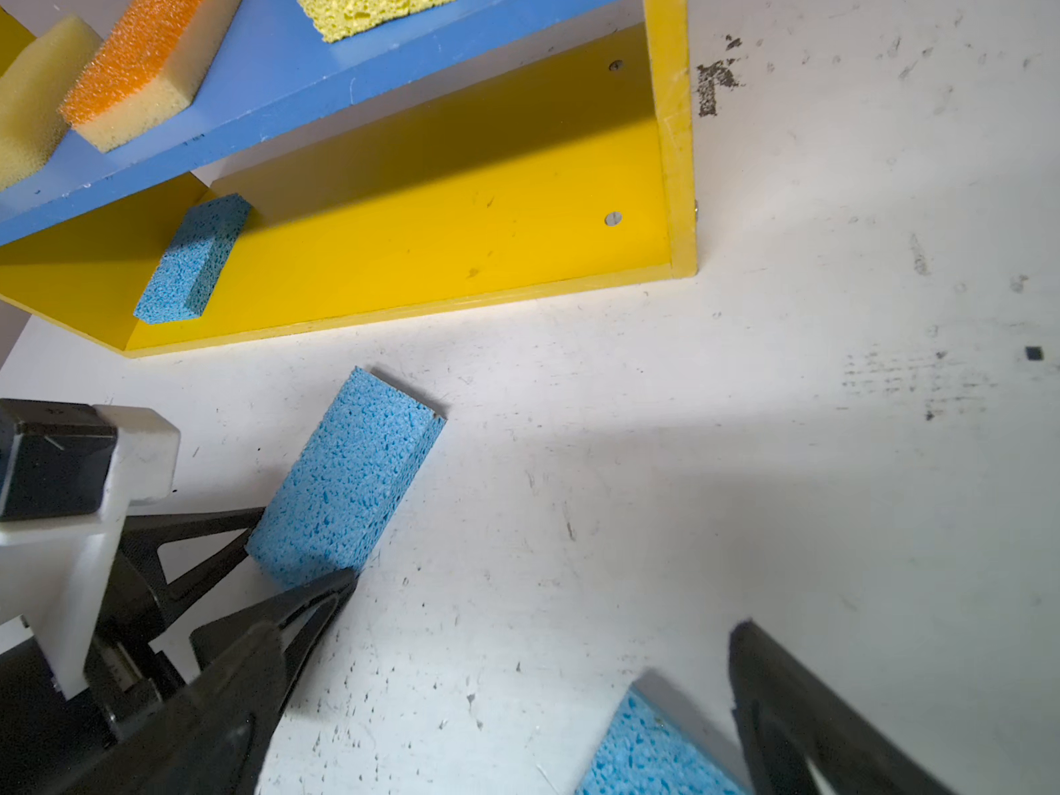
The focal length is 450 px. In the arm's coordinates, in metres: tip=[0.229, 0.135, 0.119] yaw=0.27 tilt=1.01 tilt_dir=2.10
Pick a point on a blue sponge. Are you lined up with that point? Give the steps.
Blue sponge: at (332, 507)
Spot straight below the gripper: (609, 650)
Offset right in the picture ≈ -0.148 m
Offset up in the picture ≈ 0.067 m
Picture right, in the arm's axes = (cos(yaw), sin(yaw)) = (cos(0.27), sin(0.27)) = (0.964, 0.267)
Picture up, in the arm's axes = (-sin(yaw), cos(yaw)) = (-0.267, 0.964)
Move = offset right × picture right + offset up × picture up = -0.148 × (0.964, 0.267) + 0.067 × (-0.267, 0.964) = (-0.161, 0.025) m
Target = tip + move = (0.229, 0.135) + (-0.161, 0.025) = (0.068, 0.160) m
Length of the move = √((-0.161)² + 0.025²) = 0.163 m
Lined up (within 0.02 m)? 0.163 ≥ 0.02, so no
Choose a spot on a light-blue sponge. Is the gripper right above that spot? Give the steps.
Light-blue sponge: at (648, 757)
Spot straight below the gripper: (609, 650)
Offset right in the picture ≈ 0.012 m
Offset up in the picture ≈ -0.030 m
Picture right, in the arm's axes = (cos(yaw), sin(yaw)) = (cos(0.27), sin(0.27)) = (0.964, 0.267)
Picture up, in the arm's axes = (-sin(yaw), cos(yaw)) = (-0.267, 0.964)
Move = offset right × picture right + offset up × picture up = 0.012 × (0.964, 0.267) + (-0.030) × (-0.267, 0.964) = (0.020, -0.026) m
Target = tip + move = (0.229, 0.135) + (0.020, -0.026) = (0.249, 0.109) m
Length of the move = √(0.020² + (-0.026)²) = 0.033 m
Lined up (within 0.02 m)? 0.033 ≥ 0.02, so no
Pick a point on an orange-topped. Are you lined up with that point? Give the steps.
Orange-topped: at (141, 79)
Spot straight below the gripper: (609, 650)
Offset right in the picture ≈ -0.159 m
Offset up in the picture ≈ 0.212 m
Picture right, in the arm's axes = (cos(yaw), sin(yaw)) = (cos(0.27), sin(0.27)) = (0.964, 0.267)
Picture up, in the arm's axes = (-sin(yaw), cos(yaw)) = (-0.267, 0.964)
Move = offset right × picture right + offset up × picture up = -0.159 × (0.964, 0.267) + 0.212 × (-0.267, 0.964) = (-0.210, 0.162) m
Target = tip + move = (0.229, 0.135) + (-0.210, 0.162) = (0.019, 0.297) m
Length of the move = √((-0.210)² + 0.162²) = 0.265 m
Lined up (within 0.02 m)? 0.265 ≥ 0.02, so no
